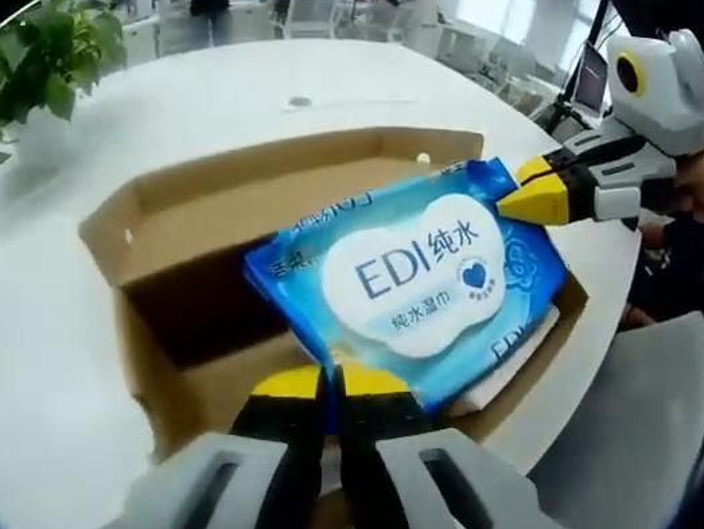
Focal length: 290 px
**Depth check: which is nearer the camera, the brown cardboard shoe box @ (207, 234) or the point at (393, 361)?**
point at (393, 361)

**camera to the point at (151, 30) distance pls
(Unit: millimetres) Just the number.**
1423

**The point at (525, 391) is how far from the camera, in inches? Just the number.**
5.1

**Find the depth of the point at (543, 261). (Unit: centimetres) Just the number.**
15.3

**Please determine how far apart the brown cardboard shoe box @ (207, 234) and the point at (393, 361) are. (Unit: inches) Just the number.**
5.2

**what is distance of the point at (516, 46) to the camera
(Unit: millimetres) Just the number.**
2865

